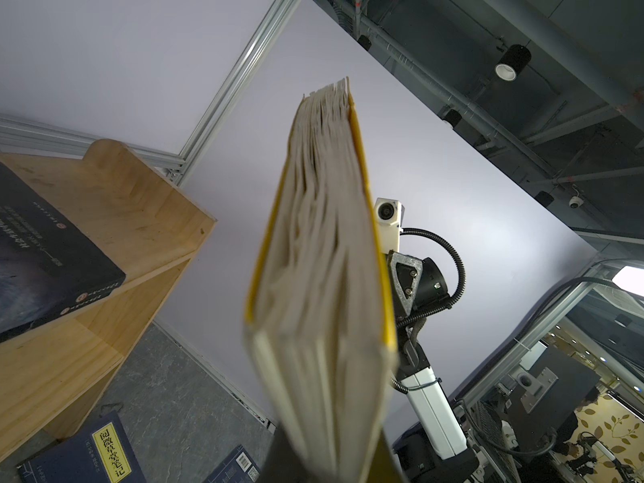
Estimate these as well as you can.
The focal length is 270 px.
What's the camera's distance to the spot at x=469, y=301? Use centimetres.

75.4 cm.

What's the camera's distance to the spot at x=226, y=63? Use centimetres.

68.4 cm.

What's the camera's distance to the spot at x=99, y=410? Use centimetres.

55.4 cm.

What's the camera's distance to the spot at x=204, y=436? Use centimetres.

7.0 cm.

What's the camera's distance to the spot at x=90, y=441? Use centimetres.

49.4 cm.

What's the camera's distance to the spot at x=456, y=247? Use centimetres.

74.5 cm.

